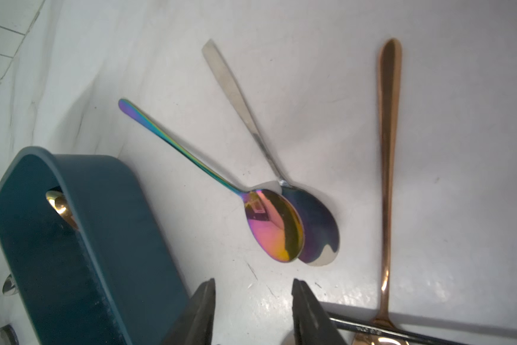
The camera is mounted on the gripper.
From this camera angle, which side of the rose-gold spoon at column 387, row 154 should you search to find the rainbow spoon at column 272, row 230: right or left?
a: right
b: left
b: left
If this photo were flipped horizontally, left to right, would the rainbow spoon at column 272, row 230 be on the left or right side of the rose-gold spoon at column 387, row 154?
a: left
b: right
b: right
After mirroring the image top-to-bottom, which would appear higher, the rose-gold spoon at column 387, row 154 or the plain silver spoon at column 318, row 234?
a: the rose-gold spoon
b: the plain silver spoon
b: the plain silver spoon
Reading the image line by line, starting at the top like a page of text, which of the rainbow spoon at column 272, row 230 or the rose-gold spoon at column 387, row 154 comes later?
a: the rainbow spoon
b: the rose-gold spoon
a: the rainbow spoon
